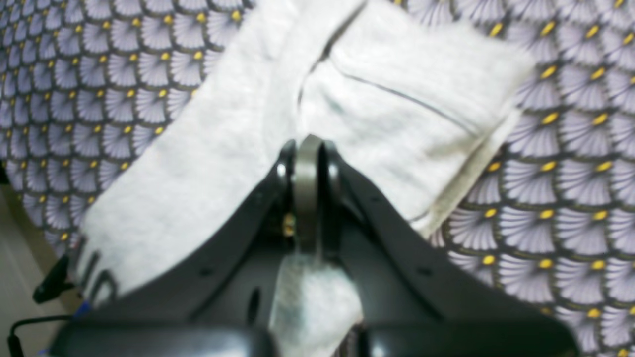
Between pixel (395, 256) and pixel (354, 206), the one lying at greater depth is pixel (354, 206).
Looking through the camera, pixel (565, 169) is about 15 centimeters away.
Taking depth into account, pixel (349, 137) and pixel (277, 15) are 10 centimeters apart.
Between pixel (349, 137) and pixel (56, 167), the one that lies farther from the camera is pixel (56, 167).
From the camera's viewpoint, the farther of pixel (277, 15) and pixel (8, 30) is pixel (8, 30).
